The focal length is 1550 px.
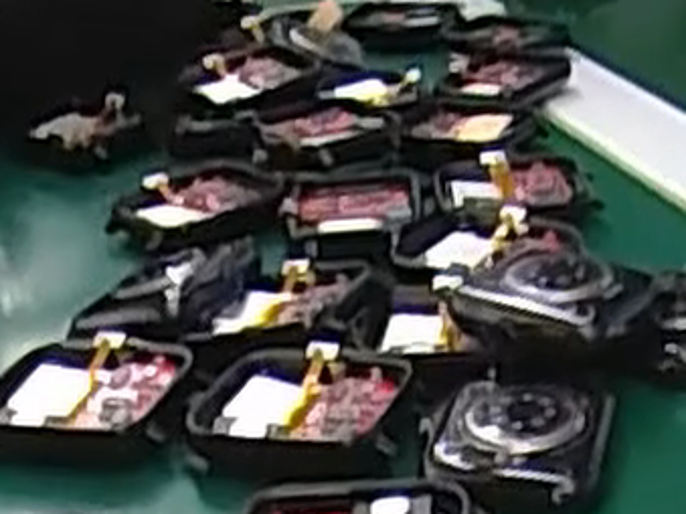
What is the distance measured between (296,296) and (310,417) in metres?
0.052

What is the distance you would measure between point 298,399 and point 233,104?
19.5 cm

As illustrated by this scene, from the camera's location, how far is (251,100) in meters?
0.512

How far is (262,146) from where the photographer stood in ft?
1.549

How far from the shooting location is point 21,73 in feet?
1.710

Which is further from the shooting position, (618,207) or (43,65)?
(43,65)

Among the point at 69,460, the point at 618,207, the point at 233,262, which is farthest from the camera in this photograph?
the point at 618,207

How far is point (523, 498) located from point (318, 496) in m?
0.039

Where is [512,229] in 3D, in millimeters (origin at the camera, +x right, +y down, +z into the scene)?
(45, -7, 411)

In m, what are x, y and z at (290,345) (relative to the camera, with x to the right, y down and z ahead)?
(-0.012, 0.020, 0.349)

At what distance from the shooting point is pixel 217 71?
0.529 metres

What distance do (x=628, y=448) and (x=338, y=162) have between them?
16.5 centimetres

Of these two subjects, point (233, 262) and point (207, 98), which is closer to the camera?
point (233, 262)

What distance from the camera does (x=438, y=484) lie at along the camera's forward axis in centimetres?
29.2

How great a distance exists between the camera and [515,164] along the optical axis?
451 millimetres

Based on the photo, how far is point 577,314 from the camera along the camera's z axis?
0.333 meters

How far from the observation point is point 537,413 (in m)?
0.316

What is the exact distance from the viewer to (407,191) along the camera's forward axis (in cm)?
44.4

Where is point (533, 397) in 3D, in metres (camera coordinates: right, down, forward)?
(0.040, 0.029, 0.323)

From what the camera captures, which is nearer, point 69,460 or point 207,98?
point 69,460

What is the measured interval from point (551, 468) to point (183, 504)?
8.1 centimetres

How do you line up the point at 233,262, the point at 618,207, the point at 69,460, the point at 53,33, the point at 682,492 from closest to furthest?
the point at 682,492 < the point at 69,460 < the point at 233,262 < the point at 618,207 < the point at 53,33
